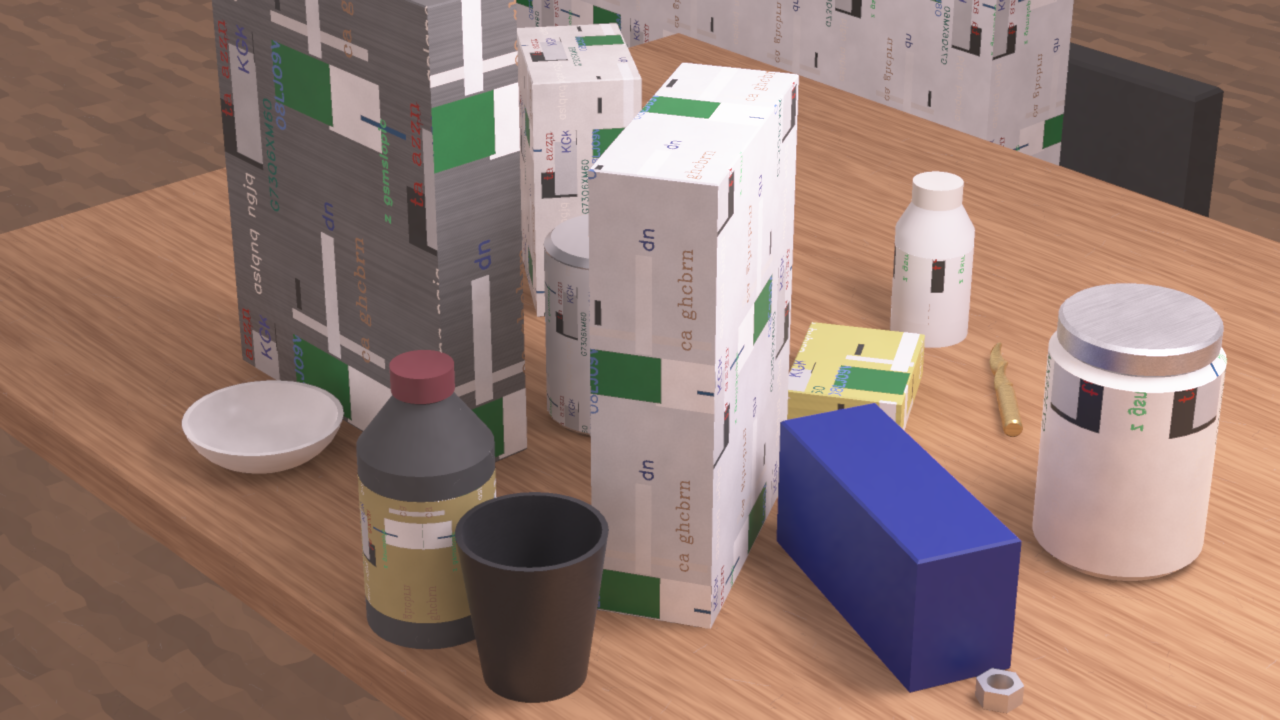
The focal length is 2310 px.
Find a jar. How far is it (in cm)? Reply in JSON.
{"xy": [1129, 431], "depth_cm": 111.6}
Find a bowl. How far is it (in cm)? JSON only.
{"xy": [263, 425], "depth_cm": 129.5}
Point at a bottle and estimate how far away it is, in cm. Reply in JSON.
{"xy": [420, 503], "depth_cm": 106.8}
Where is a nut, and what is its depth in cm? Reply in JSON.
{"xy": [999, 690], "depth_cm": 105.7}
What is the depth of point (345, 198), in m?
1.24
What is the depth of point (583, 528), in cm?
107.5
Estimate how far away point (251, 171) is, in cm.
130.3
